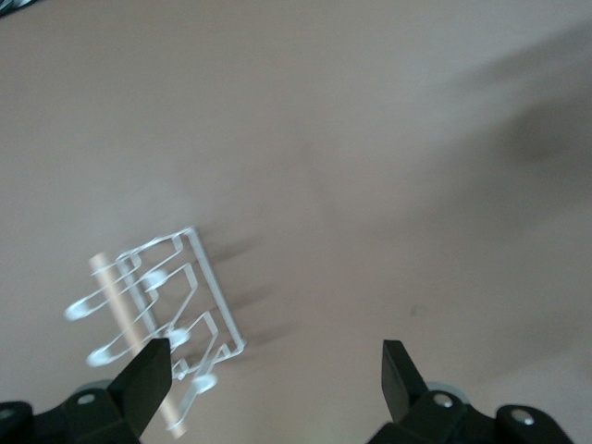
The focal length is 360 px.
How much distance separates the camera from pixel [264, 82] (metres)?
The depth of pixel [264, 82] is 0.568 m.
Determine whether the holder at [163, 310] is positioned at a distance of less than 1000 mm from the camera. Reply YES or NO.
YES
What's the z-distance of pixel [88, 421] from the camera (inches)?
The depth of pixel [88, 421] is 3.7 in.
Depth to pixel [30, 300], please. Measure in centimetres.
Pixel [30, 300] lies at roughly 61.1 cm from the camera.
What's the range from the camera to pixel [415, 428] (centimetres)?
From where the picture was taken, pixel [415, 428] is about 9.1 cm away.
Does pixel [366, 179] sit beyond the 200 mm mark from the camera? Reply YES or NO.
YES
